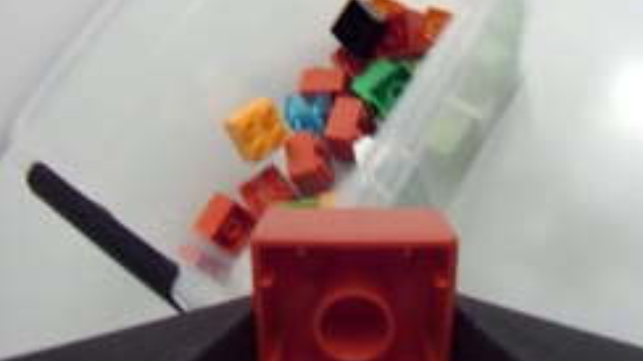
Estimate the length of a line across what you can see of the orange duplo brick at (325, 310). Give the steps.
Actual span ≈ 3.2 cm
Edge pixels: (254, 310), (451, 310)
Span in the image = 451 − 254 = 197 px
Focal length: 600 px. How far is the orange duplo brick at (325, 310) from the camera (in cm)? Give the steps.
Depth = focal length × actual span / span in the image = 600 × 3.2 / 197 = 9.7 cm
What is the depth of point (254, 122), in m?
0.38
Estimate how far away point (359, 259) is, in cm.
9.5
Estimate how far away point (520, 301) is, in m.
0.34
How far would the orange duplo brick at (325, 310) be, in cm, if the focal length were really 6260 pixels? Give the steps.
Depth = focal length × actual span / span in the image = 6260 × 3.2 / 197 = 101.7 cm
